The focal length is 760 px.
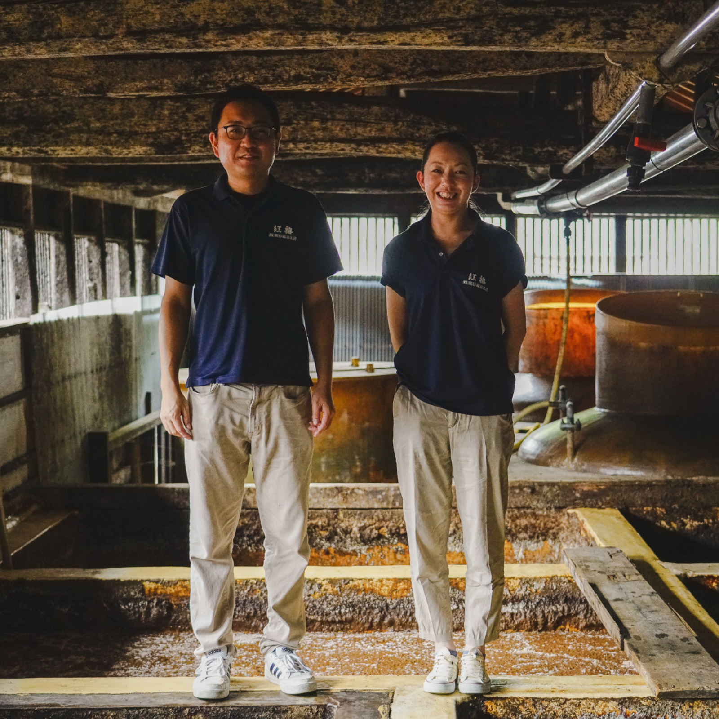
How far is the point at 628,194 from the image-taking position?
393 inches

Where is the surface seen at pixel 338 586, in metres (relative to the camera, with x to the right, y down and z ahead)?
(-0.12, 1.29, 4.30)

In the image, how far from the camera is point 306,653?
4.22 m

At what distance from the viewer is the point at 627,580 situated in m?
3.85

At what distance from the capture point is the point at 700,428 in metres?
5.52

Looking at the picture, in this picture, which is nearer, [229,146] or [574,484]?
[229,146]

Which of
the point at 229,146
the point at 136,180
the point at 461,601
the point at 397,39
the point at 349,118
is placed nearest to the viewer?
the point at 229,146

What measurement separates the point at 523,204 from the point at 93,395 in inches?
207

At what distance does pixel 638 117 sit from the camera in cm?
348

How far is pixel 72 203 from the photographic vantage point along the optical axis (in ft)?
25.4

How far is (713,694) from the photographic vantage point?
2695 millimetres

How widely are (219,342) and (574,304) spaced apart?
21.3ft

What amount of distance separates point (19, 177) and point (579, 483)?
5.18 m

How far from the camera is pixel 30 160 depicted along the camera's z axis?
20.6 ft

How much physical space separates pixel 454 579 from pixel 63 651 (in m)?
2.20

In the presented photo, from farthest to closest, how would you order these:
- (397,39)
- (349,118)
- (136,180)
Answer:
(136,180) > (349,118) > (397,39)

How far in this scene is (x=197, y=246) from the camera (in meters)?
2.49

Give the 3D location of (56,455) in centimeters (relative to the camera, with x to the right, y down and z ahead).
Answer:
(-293, 93, 732)

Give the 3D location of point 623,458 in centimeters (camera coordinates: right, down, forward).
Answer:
(192, 72, 551)

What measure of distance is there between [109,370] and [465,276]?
289 inches

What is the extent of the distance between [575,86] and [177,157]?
313 centimetres

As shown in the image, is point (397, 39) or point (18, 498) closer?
point (397, 39)
